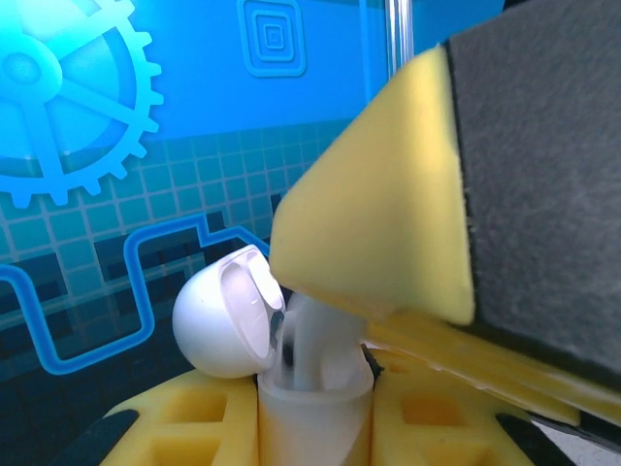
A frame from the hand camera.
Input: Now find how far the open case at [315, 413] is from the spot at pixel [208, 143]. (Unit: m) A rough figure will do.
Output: 0.52 metres
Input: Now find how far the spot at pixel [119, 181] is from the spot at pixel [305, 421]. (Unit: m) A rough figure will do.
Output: 0.48 metres
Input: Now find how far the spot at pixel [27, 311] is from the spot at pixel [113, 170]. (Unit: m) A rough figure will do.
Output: 0.19 metres
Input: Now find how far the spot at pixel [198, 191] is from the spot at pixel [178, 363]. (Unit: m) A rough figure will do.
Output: 0.25 metres
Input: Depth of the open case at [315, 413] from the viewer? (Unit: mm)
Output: 60 millimetres
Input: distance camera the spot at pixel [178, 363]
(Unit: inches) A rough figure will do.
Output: 22 inches
